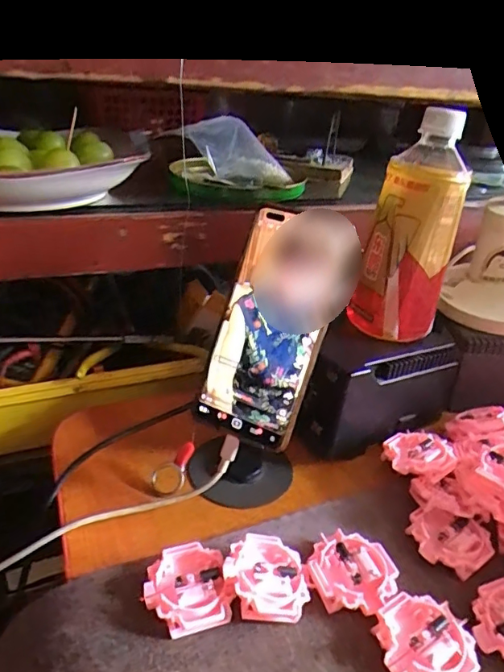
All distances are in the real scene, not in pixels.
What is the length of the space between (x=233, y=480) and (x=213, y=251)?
7.91 inches

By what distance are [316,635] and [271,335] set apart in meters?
0.187

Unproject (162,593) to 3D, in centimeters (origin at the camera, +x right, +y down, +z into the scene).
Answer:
(-5.1, 14.7, 29.4)

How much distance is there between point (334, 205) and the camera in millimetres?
492

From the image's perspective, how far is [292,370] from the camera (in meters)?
0.359

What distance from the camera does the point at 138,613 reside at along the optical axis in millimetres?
294

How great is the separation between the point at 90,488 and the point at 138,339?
0.619 feet

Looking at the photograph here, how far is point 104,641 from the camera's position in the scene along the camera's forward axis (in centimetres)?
28.1

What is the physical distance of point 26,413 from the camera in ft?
1.575

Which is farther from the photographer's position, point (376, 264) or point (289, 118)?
point (289, 118)

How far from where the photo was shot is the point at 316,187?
1.690ft

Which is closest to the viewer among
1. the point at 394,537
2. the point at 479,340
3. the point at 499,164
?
the point at 394,537

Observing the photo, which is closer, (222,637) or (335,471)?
(222,637)

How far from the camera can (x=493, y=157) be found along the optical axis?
0.716 meters

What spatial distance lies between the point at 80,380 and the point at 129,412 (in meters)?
0.055

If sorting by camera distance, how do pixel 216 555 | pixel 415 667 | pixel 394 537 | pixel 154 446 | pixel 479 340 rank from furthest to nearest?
pixel 479 340
pixel 154 446
pixel 394 537
pixel 216 555
pixel 415 667

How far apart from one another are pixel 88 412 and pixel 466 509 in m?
0.326

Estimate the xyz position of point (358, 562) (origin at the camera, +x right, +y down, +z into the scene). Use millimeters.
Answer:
(67, 143, 325)

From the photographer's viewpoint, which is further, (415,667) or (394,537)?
(394,537)

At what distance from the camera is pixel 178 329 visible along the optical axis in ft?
1.876

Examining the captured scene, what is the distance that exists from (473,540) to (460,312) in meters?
0.229

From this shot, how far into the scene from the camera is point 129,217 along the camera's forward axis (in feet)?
1.379

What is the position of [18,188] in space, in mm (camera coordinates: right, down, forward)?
(-156, -99, 345)
